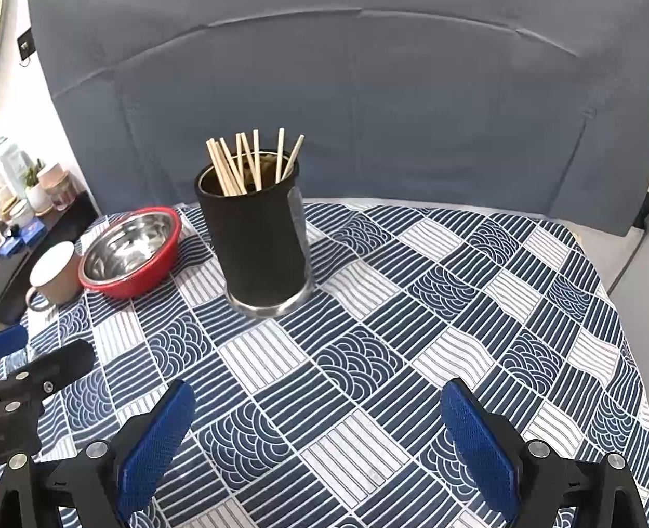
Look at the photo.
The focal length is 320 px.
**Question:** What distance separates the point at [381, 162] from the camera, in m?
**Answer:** 0.484 meters

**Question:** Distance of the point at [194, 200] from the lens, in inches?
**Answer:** 22.3 inches

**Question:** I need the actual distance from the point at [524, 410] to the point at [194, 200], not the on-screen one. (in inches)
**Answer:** 24.2 inches

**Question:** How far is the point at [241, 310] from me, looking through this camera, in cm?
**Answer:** 38.3 centimeters

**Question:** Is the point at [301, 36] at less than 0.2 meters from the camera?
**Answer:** No

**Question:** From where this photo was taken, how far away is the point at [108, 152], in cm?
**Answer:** 49.6 centimeters

